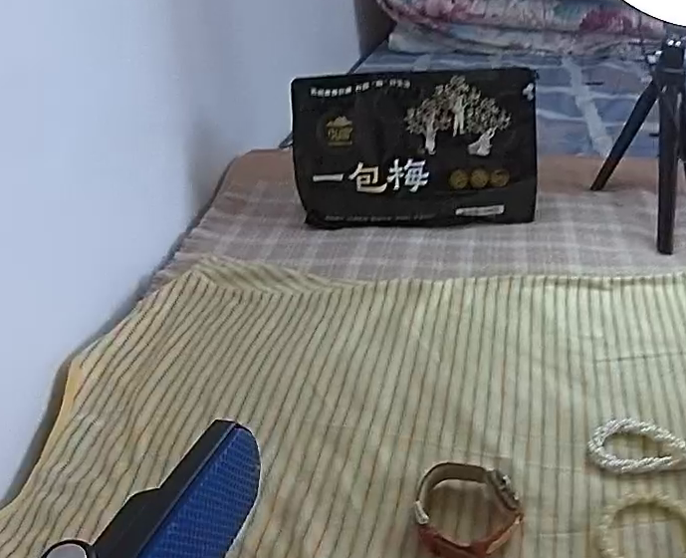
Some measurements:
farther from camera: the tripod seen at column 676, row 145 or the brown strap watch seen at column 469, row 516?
tripod
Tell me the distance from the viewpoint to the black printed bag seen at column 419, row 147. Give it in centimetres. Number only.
56.9
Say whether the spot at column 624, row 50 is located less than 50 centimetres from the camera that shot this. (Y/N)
N.
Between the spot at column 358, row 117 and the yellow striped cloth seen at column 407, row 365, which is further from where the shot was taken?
spot at column 358, row 117
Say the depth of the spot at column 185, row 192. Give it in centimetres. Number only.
63.8
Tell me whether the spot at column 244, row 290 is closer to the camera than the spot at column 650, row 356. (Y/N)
N.
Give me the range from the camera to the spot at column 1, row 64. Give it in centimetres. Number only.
36.2
